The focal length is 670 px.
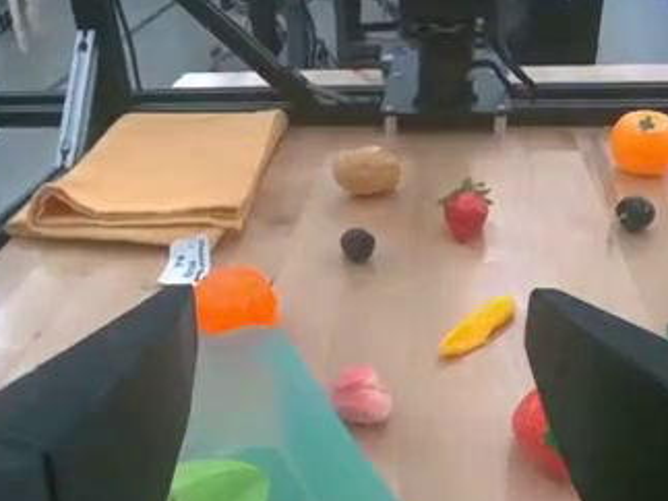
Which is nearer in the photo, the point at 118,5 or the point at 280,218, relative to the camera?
the point at 280,218

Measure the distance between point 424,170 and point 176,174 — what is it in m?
0.22

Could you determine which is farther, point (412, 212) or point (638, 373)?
point (412, 212)

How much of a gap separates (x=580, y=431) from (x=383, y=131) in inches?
23.72

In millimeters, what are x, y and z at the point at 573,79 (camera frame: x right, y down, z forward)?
(270, -193, 756)

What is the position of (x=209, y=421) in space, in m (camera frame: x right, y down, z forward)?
(-0.066, 0.089, 0.354)

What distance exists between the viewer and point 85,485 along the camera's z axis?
0.07 m

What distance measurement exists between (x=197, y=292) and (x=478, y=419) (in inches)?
6.95

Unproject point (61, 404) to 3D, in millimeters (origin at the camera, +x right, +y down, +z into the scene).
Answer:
(-27, 15, 66)

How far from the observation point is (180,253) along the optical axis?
48.7 centimetres

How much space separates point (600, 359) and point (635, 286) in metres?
0.39

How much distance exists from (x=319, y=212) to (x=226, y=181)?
0.268ft

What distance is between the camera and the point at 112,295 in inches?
18.05

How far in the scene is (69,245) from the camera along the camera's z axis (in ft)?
1.70

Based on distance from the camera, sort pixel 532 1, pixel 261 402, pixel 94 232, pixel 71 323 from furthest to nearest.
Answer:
1. pixel 532 1
2. pixel 94 232
3. pixel 71 323
4. pixel 261 402

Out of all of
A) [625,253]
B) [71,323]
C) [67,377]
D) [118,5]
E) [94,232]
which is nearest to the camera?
[67,377]

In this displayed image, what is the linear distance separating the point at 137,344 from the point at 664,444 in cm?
6.1

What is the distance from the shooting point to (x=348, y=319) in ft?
1.39

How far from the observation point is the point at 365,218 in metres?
0.53

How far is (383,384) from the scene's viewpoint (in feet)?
1.23

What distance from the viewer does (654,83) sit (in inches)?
27.06

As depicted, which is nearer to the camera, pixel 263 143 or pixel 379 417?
pixel 379 417

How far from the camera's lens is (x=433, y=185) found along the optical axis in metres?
0.57
